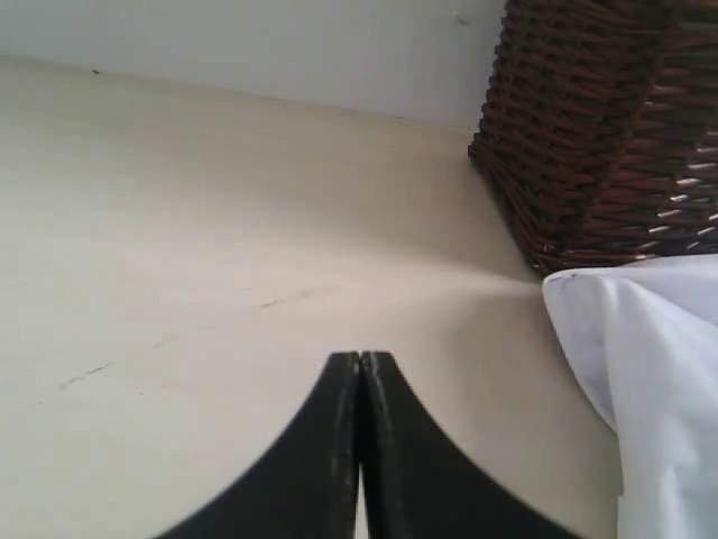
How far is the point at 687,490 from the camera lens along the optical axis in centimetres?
23.4

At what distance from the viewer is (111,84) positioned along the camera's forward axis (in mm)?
624

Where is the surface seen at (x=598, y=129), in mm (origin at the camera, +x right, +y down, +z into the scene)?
(167, -79, 385)

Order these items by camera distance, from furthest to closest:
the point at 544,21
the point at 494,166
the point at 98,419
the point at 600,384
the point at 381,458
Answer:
the point at 494,166
the point at 544,21
the point at 600,384
the point at 98,419
the point at 381,458

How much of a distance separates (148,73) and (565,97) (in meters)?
0.470

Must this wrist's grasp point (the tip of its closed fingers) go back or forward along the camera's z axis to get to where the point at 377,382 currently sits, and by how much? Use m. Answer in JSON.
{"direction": "back", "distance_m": 0.021}

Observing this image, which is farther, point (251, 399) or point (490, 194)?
point (490, 194)

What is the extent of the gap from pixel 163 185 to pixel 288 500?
0.450 meters

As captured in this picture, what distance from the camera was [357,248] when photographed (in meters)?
0.450

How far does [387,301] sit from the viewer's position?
404 millimetres

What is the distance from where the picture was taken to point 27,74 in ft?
1.995

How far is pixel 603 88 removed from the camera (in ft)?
1.230

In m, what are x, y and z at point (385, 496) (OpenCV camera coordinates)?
(0.003, 0.031, 0.068)

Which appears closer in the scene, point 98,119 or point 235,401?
point 235,401

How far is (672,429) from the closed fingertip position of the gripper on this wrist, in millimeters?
190

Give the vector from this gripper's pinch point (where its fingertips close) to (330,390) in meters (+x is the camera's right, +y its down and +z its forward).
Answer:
(-0.006, -0.007, -0.024)

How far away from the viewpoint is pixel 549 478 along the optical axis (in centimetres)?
30.7

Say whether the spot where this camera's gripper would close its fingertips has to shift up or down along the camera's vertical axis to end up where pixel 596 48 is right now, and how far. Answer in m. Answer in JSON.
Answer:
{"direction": "up", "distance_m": 0.164}

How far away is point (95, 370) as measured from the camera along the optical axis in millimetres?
318

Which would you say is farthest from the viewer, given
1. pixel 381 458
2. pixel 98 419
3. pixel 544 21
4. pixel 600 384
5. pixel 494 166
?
pixel 494 166

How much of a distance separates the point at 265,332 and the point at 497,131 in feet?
1.032

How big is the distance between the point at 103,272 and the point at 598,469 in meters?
0.336

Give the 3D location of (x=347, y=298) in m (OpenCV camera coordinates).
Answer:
(-0.007, 0.039, 0.399)

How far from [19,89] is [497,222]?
505mm

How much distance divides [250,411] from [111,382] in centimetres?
8.0

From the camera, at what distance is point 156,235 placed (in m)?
0.424

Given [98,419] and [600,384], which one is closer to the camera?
[98,419]
